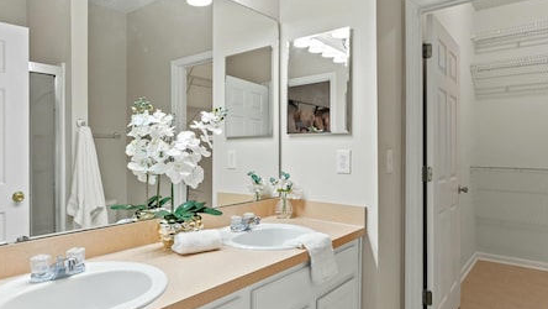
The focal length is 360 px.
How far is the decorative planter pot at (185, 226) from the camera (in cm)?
139.8
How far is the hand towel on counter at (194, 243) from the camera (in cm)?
136.6
